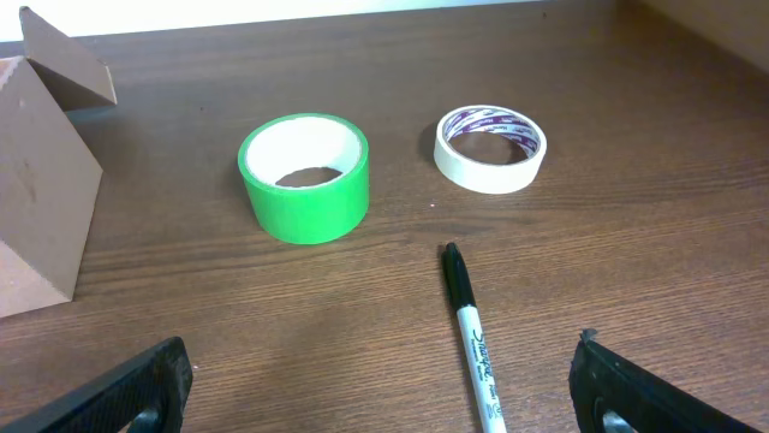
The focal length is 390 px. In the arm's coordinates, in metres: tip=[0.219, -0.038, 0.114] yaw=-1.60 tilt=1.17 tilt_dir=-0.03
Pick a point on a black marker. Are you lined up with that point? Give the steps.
Black marker: pixel (471, 331)
Where the gripper would land, going straight down: below the picture
Offset right in the picture: about 0.051 m
Offset up in the picture: about 0.064 m
Picture right, in the arm's axes = (cos(yaw), sin(yaw)) = (cos(-1.60), sin(-1.60)) = (-0.029, -1.000)
Picture up, in the arm's axes = (-sin(yaw), cos(yaw)) = (1.000, -0.029)
Move = offset right * picture right + offset up * picture up = 0.051 * (-0.029, -1.000) + 0.064 * (1.000, -0.029) = (0.063, -0.053) m
Goal = tip + move = (0.219, -0.038) + (0.063, -0.053) = (0.282, -0.091) m
Length of the move = sqrt(0.063^2 + (-0.053)^2) = 0.082 m
Lined up (within 0.02 m)? 0.082 >= 0.02, so no
